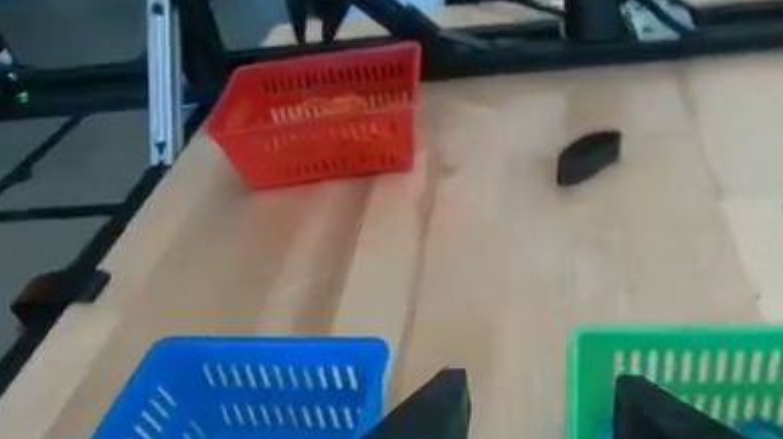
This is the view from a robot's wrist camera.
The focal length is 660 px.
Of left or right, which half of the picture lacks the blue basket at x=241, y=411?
right
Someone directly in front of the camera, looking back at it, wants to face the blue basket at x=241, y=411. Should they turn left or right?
right
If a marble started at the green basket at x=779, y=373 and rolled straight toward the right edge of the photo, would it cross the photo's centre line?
no
